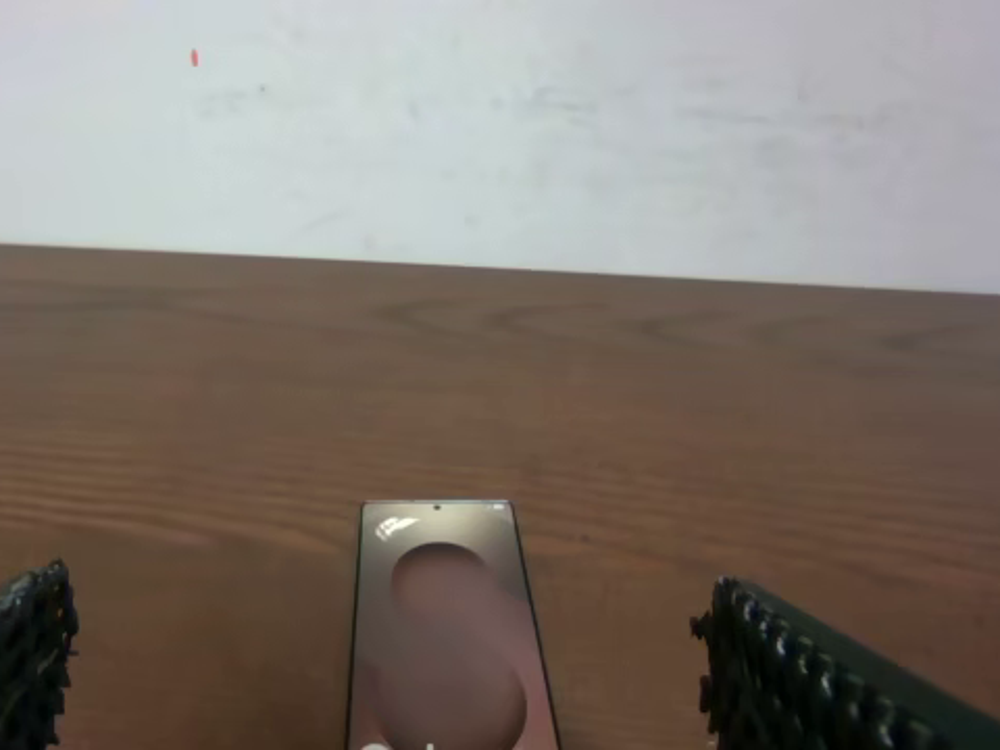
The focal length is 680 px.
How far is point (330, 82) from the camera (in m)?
0.536
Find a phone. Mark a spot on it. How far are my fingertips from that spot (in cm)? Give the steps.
Where the fingertips would meet: at (396, 615), depth ~ 9.5 cm
Phone: at (451, 688), depth ~ 26.4 cm
Ahead = object depth - fingertip depth = 26.4 - 9.5 = 16.9 cm
Right of the fingertips ~ 2.0 cm
Down from the fingertips ~ 8.8 cm
Distance = sqrt(ahead**2 + right**2 + down**2) = sqrt(16.9**2 + 2.0**2 + 8.8**2) = 19.2 cm
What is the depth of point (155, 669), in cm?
26.6
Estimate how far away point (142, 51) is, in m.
0.531
